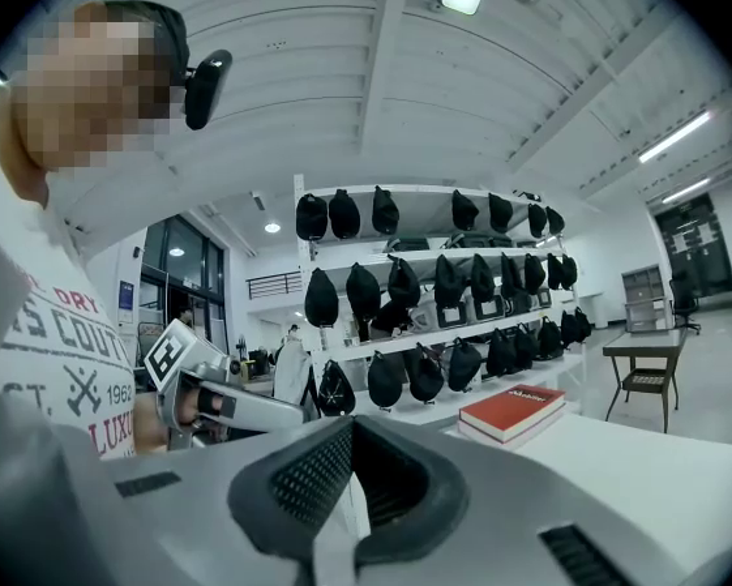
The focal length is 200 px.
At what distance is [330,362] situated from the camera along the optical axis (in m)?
0.79

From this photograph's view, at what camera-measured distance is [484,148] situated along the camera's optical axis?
6.269ft

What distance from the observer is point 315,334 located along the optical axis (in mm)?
835

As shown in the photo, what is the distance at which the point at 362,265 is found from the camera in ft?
3.02

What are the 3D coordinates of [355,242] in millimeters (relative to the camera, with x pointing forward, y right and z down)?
(1597, -84, -417)

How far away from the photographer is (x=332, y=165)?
5.706 feet

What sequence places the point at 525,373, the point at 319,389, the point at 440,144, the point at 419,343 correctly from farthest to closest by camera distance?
the point at 440,144 → the point at 525,373 → the point at 419,343 → the point at 319,389

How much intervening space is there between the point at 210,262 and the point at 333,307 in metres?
6.03

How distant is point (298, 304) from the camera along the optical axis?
6132 millimetres

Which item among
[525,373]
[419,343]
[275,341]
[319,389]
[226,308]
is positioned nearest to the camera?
[319,389]

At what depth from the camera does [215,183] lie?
1.52 m

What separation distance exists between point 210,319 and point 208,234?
94.73 inches

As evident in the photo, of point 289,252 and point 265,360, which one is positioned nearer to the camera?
point 265,360

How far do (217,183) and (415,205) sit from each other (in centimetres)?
182.8

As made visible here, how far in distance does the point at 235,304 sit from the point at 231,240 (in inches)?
80.73

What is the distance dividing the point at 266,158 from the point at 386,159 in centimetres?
115.3

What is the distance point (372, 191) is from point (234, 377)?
1077mm

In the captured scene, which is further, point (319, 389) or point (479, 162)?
point (479, 162)

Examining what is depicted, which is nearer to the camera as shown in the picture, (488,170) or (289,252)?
(488,170)

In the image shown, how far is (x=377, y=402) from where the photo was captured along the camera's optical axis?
77.7 centimetres

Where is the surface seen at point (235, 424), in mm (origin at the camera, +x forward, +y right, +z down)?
(128, -113, 112)

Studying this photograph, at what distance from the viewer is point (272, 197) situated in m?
4.41

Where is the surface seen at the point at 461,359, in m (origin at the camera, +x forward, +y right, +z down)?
(0.822, 0.439, 0.297)
